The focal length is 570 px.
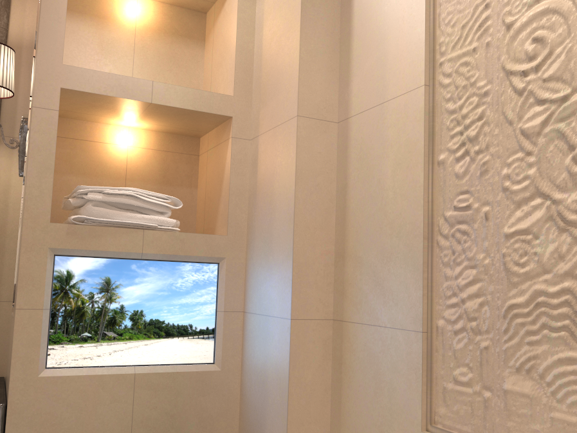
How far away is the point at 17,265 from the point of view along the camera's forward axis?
1.86m

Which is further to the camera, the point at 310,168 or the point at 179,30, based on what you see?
the point at 179,30

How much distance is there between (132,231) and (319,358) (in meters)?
0.75

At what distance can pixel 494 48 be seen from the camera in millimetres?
1341

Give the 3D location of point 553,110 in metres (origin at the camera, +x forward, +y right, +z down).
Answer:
(1.18, 0.54, -0.22)

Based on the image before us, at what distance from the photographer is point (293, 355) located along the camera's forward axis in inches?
68.3

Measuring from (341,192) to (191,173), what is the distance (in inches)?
33.0

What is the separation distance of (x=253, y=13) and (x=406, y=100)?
90 cm

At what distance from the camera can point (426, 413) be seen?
142cm

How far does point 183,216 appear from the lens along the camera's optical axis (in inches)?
94.0

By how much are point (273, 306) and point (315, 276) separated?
7.0 inches

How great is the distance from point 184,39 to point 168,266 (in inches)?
41.5

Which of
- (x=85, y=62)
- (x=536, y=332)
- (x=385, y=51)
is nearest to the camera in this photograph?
(x=536, y=332)

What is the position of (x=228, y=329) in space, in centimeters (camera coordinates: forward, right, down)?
(204, -22, 41)

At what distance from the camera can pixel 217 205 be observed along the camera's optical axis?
219cm

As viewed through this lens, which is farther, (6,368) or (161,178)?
(161,178)

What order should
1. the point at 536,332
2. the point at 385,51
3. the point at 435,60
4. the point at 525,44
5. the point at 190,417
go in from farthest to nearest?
the point at 190,417, the point at 385,51, the point at 435,60, the point at 525,44, the point at 536,332

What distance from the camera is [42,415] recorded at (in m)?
1.74

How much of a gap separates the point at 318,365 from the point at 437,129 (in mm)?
800

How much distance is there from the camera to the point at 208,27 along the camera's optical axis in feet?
8.12

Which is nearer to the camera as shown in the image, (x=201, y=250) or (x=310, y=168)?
(x=310, y=168)

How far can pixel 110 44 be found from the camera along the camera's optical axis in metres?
2.31

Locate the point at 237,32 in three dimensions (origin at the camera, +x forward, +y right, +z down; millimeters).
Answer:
(2159, -195, -696)
